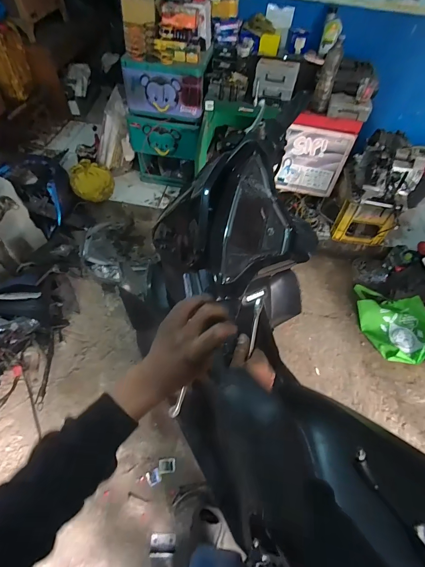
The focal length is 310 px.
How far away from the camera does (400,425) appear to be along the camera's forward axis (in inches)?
51.10

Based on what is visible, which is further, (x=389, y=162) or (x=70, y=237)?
(x=70, y=237)

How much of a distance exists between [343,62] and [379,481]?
5.663ft

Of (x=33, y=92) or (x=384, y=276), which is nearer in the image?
(x=384, y=276)

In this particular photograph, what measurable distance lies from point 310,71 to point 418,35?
568mm

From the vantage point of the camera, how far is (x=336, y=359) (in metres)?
1.46

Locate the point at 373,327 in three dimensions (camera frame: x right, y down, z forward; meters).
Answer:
(0.824, 0.223, 1.569)

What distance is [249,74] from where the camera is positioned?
5.185ft

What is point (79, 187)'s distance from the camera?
1.74m

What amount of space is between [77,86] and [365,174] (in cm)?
220.7

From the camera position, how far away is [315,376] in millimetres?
1415

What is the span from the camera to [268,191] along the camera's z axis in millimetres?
544

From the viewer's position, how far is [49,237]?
5.679 ft

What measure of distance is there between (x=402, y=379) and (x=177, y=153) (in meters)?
1.60

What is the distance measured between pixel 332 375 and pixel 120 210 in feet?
4.95

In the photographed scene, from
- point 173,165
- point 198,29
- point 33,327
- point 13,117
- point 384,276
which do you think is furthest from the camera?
point 13,117

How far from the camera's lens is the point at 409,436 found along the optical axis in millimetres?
1279

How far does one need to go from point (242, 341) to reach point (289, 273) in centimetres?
49.4

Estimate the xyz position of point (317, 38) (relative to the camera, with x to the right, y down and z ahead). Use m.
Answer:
(0.517, -1.202, 1.505)

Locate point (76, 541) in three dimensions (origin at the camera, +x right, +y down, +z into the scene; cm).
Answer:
(-46.9, 89.0, 105.9)

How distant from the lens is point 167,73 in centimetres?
144.4

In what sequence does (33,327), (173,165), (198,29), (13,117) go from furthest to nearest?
(13,117), (173,165), (198,29), (33,327)
